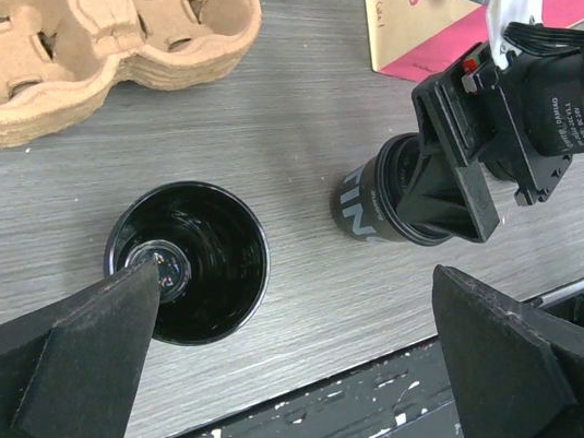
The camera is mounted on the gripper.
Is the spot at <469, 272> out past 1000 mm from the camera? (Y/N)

N.

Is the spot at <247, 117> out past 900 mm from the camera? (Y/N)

N.

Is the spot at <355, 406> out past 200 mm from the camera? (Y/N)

Y.

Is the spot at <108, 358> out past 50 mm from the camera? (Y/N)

Y.

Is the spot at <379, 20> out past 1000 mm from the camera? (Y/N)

N.

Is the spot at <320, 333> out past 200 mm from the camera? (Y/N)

Y.

